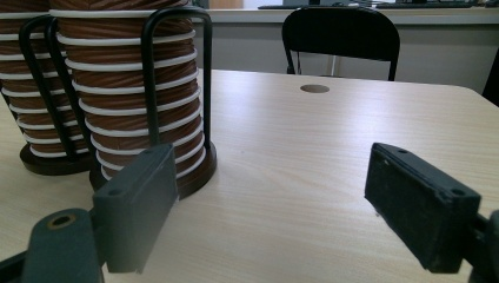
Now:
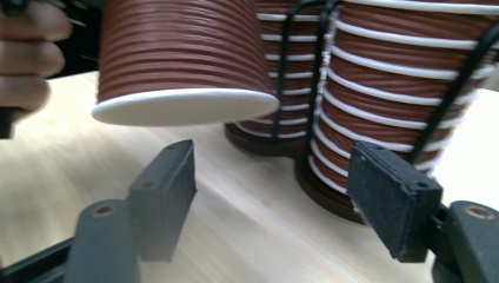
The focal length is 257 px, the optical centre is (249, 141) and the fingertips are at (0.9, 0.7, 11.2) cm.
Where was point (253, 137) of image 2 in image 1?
[49, 159]
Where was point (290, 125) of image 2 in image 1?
[80, 139]
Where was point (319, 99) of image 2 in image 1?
[83, 112]
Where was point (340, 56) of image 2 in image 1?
[76, 67]
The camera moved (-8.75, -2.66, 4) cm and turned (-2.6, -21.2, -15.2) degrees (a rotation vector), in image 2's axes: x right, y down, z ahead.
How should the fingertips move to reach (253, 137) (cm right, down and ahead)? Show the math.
In image 1: (49, 159)
Lens distortion: small
Without the rotation = (49, 159) rotated by (2.6, 21.2, 15.2) degrees = (174, 113)
Shift in x = 174 − 253 = -79 px
Pixels from centre = 174 − 249 = -75 px
Depth = (focal length × move right − pixels from centre × move ahead) ÷ shift = (257 × (-8.75) − (-75) × 4) ÷ (-79) = (-2248.75 − (-300)) ÷ (-79) = -1948.75 ÷ (-79) = 24.7 cm
Right of the camera = (x − centre x) × depth ÷ focal length = (253 − 249) × 24.7 ÷ 257 = 0.4 cm
Down from the camera = (y − centre y) × depth ÷ focal length = (137 − 141) × 24.7 ÷ 257 = -0.4 cm
From the fingertips = (right, down, depth) − fingertips = (0.4, -0.4, 24.7) − (0.9, 0.7, 11.2) = (-0.5, -1.1, 13.5) cm
Between the fingers? no
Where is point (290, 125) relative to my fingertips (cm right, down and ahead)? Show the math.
In image 1: (80, 139)
Lens distortion: small
Without the rotation = (80, 139) rotated by (2.6, 21.2, 15.2) degrees = (199, 102)
Shift in x = 199 − 290 = -91 px
Pixels from centre = 199 − 249 = -50 px
Depth = (focal length × move right − pixels from centre × move ahead) ÷ shift = (257 × (-8.75) − (-50) × 4) ÷ (-91) = (-2248.75 − (-200)) ÷ (-91) = -2048.75 ÷ (-91) = 22.5 cm
Right of the camera = (x − centre x) × depth ÷ focal length = (290 − 249) × 22.5 ÷ 257 = 3.6 cm
Down from the camera = (y − centre y) × depth ÷ focal length = (125 − 141) × 22.5 ÷ 257 = -1.4 cm
From the fingertips = (right, down, depth) − fingertips = (3.6, -1.4, 22.5) − (0.9, 0.7, 11.2) = (2.7, -2.1, 11.3) cm
Between the fingers? no
